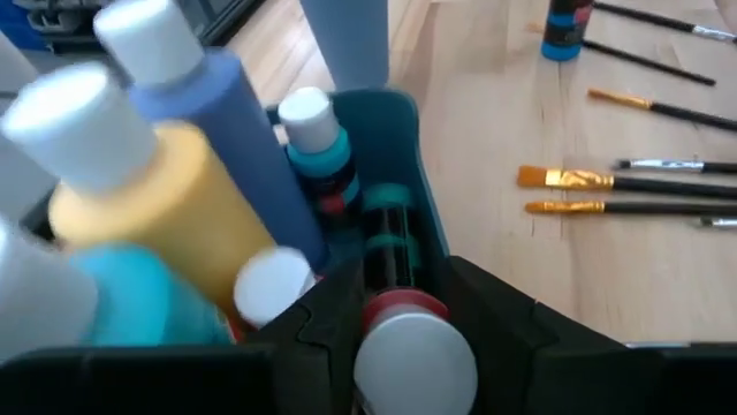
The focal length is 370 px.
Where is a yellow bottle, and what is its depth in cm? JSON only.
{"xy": [146, 194], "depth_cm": 10.1}
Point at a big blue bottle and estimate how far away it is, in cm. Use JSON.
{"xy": [190, 87], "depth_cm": 13.6}
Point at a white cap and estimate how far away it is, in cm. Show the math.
Location: (73, 122)
Endpoints: (38, 163), (126, 96)
Apparent span = √((126 − 38)² + (163 − 96)²) = 111 px
Real span ≈ 2.6 cm
Depth = focal length × real span / apparent span = 370 × 2.6 / 111 = 8.7 cm
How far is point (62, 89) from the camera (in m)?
0.092
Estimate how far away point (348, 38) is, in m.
0.307
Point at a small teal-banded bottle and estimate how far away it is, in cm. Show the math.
Location: (571, 30)
Endpoints: (546, 24), (583, 32)
Apparent span = √((583 − 546)² + (32 − 24)²) = 38 px
Real span ≈ 3.1 cm
Depth = focal length × real span / apparent span = 370 × 3.1 / 38 = 30.2 cm
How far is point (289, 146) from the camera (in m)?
0.198
